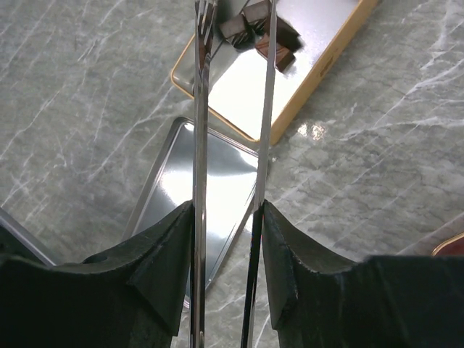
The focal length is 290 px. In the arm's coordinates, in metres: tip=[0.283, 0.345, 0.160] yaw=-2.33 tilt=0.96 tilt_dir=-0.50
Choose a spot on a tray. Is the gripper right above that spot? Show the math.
Tray: pixel (233, 163)
Spot straight below the gripper: (283, 196)
Error right in the picture ≈ -0.054 m
Error up in the picture ≈ 0.034 m
Picture right, in the arm's axes = (cos(yaw), sin(yaw)) = (cos(-2.33), sin(-2.33)) = (-0.688, -0.725)
Picture up, in the arm's axes = (-sin(yaw), cos(yaw)) = (0.725, -0.688)
Move = error right · picture right + error up · picture up = -0.054 · (-0.688, -0.725) + 0.034 · (0.725, -0.688) = (0.062, 0.016) m
New position = tip + move = (0.283, 0.345) + (0.062, 0.016) = (0.345, 0.361) m
Distance to move = √(0.062² + 0.016²) = 0.064 m
Lined up (within 0.02 m)? 0.064 ≥ 0.02, so no
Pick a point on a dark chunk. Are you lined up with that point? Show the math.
Dark chunk: pixel (235, 32)
Spot straight below the gripper: (283, 196)
Error right in the picture ≈ -0.040 m
Error up in the picture ≈ 0.160 m
Picture right, in the arm's axes = (cos(yaw), sin(yaw)) = (cos(-2.33), sin(-2.33)) = (-0.688, -0.725)
Picture up, in the arm's axes = (-sin(yaw), cos(yaw)) = (0.725, -0.688)
Move = error right · picture right + error up · picture up = -0.040 · (-0.688, -0.725) + 0.160 · (0.725, -0.688) = (0.144, -0.081) m
New position = tip + move = (0.283, 0.345) + (0.144, -0.081) = (0.427, 0.264) m
Distance to move = √(0.144² + (-0.081)²) = 0.165 m
Lined up (within 0.02 m)? 0.165 ≥ 0.02, so no
